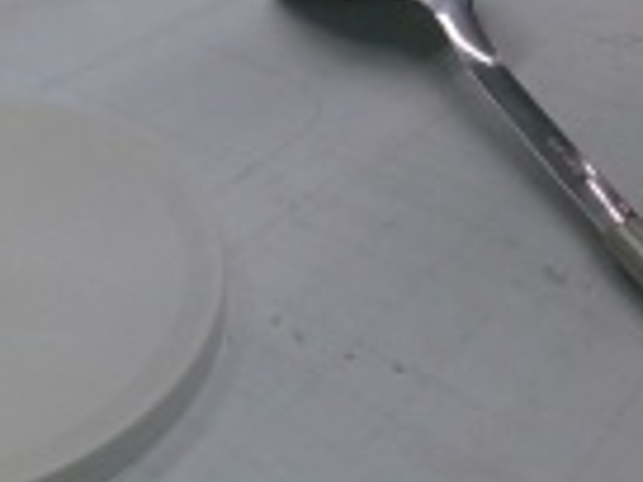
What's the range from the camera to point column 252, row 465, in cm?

Along the camera's viewing axis, point column 252, row 465 is 26.7cm out.

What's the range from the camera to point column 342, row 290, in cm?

Along the camera's viewing axis, point column 342, row 290 is 33.2cm out.

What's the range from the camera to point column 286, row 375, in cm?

Along the camera's viewing axis, point column 286, row 375 is 29.6cm out.

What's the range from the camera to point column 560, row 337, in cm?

Along the camera's viewing axis, point column 560, row 337 is 32.5cm out.

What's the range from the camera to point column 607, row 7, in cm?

Along the camera's viewing axis, point column 607, row 7 is 54.0cm out.

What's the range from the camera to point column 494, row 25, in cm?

Along the camera's viewing axis, point column 494, row 25 is 50.8cm out.

